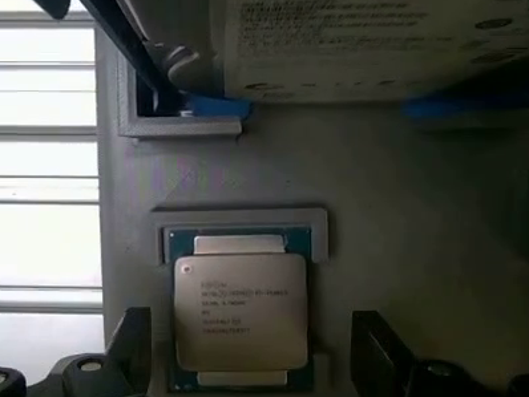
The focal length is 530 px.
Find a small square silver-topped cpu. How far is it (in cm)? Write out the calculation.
Location: (239, 304)
Edge pixels: (174, 314), (306, 310)
Span in the image = sqrt((306 - 174)^2 + (314 - 310)^2) = 132 px
Real span: about 4.2 cm
Distance from the camera = focal length * real span / span in the image = 530 * 4.2 / 132 = 16.9 cm
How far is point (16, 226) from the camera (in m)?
0.188
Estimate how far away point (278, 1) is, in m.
0.067
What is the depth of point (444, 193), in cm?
17.5
